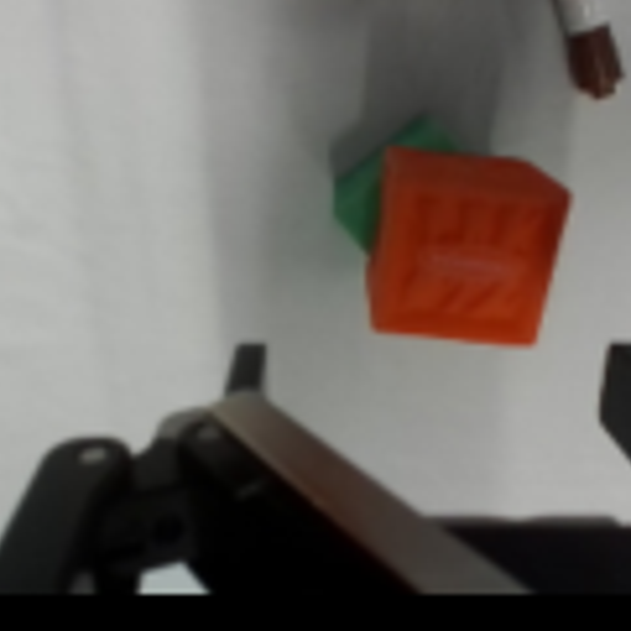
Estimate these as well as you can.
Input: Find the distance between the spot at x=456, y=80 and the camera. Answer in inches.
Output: 11
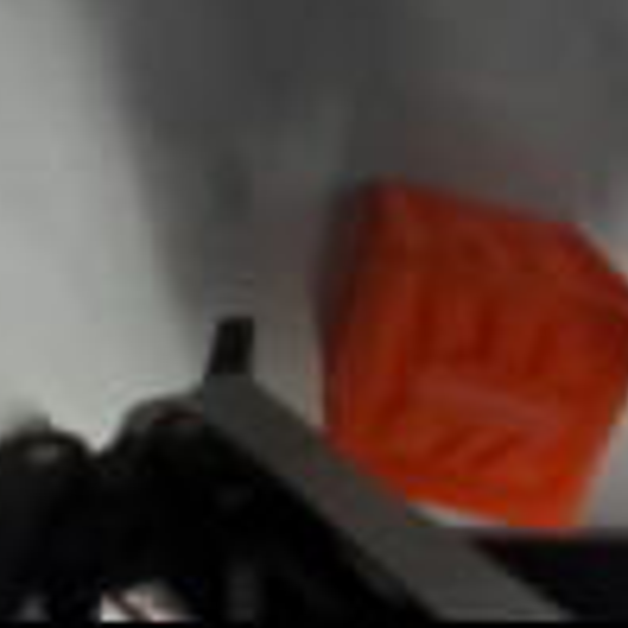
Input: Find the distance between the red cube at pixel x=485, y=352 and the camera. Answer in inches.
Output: 6
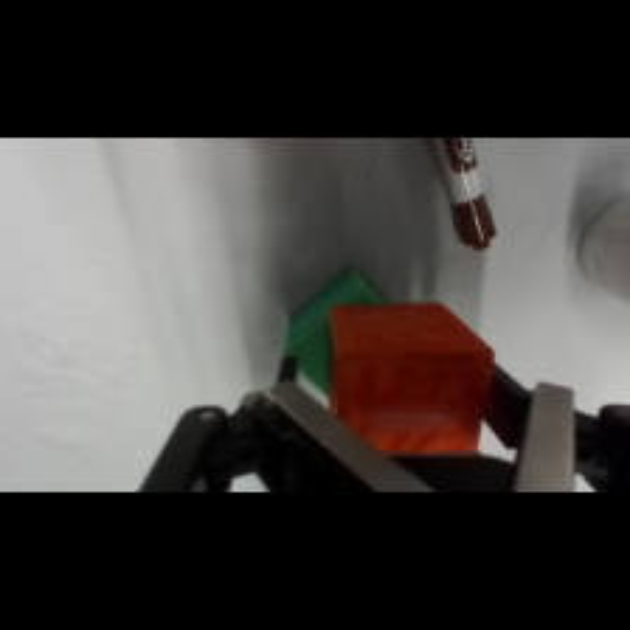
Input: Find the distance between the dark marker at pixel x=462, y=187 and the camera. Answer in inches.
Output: 7
